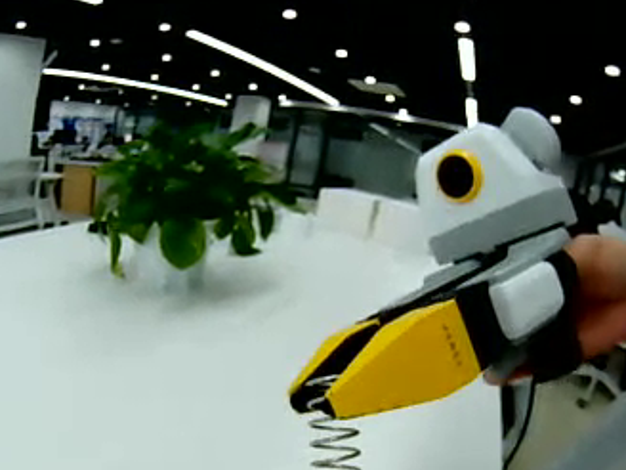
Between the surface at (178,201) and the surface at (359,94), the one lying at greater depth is the surface at (359,94).
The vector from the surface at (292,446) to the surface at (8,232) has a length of 299 cm.
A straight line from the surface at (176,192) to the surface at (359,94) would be 601 cm long.
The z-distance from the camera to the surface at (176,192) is 59 cm.
